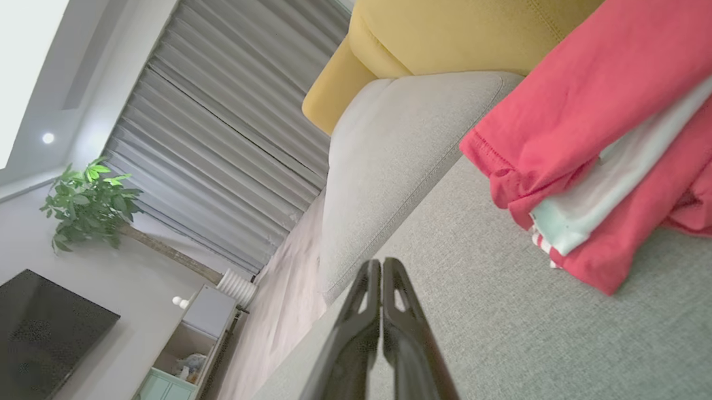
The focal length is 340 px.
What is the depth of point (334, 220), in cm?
80.6
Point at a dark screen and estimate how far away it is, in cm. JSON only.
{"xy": [4, 352], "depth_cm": 183.4}
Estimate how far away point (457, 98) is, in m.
0.606
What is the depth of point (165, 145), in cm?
344.2
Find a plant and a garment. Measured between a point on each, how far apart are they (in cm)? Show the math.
Plant: pixel (88, 202), depth ≈ 282.7 cm
Garment: pixel (655, 94), depth ≈ 13.9 cm
Gap in the image plane ≈ 262.9 cm
Depth gap = 282.7 − 13.9 = 268.8 cm
Total distance = √(gap in the image plane² + depth gap²) = √(262.9² + 268.8²) = 376.0 cm
